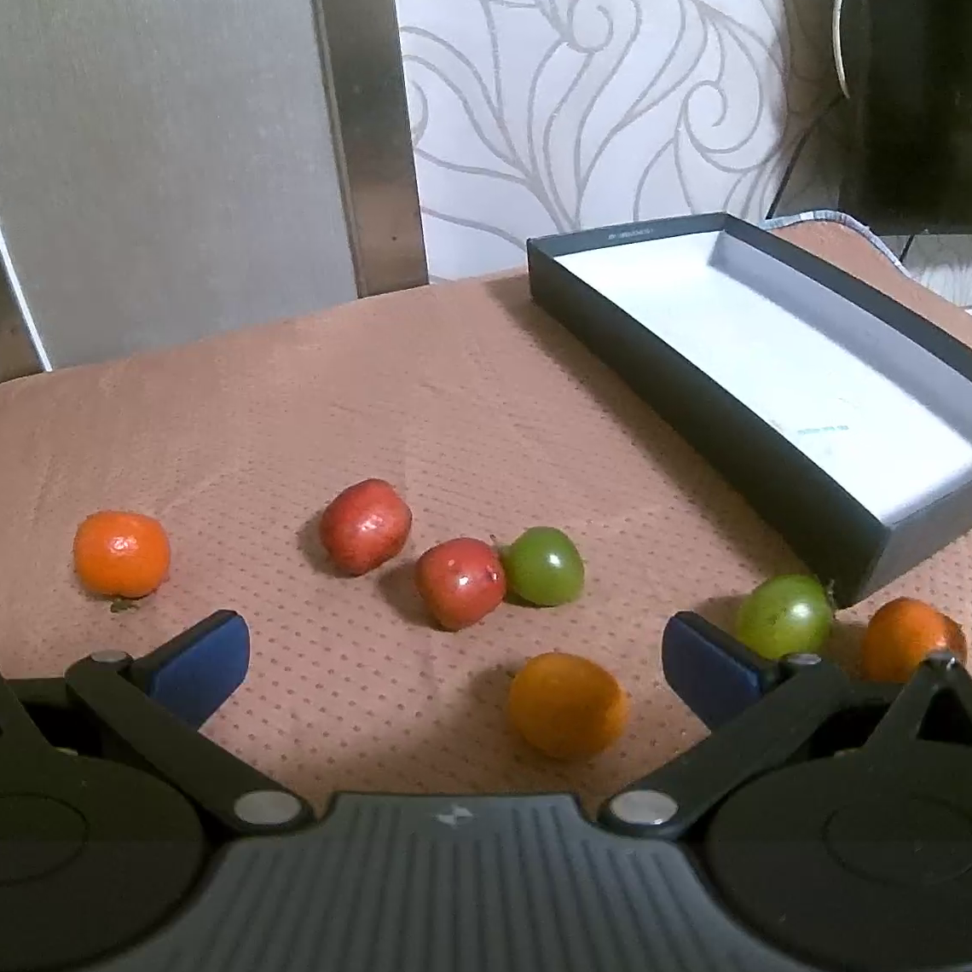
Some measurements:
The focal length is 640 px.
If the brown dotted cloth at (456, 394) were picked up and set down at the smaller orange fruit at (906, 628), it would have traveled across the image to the right.
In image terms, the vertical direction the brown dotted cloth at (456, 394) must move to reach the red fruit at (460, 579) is down.
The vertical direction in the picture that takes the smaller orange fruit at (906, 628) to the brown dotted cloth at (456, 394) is up.
